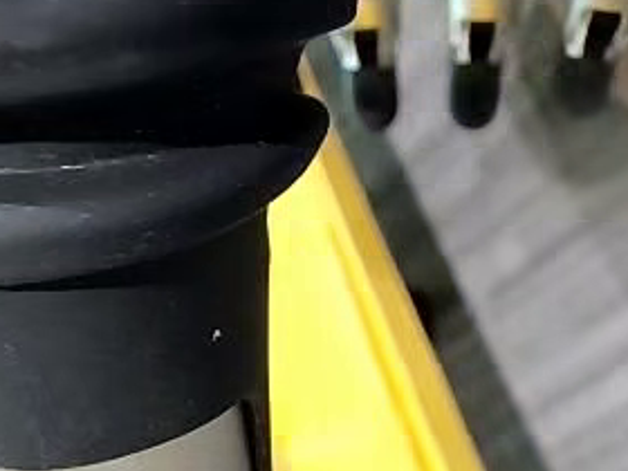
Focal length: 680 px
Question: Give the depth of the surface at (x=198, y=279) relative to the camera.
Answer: 0.076 meters.

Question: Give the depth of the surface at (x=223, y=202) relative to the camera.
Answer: 0.067 meters.

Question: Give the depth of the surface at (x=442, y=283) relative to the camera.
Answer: 0.693 meters.

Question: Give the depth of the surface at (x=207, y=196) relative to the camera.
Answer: 0.066 meters.

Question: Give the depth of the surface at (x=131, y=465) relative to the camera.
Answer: 0.084 meters.

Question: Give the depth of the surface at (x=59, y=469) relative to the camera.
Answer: 0.082 meters.

